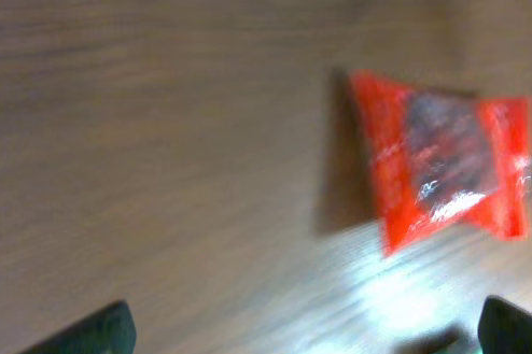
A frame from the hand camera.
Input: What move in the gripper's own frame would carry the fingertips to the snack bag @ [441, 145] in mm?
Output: Right: 85 mm, up: 2 mm, forward: 144 mm.
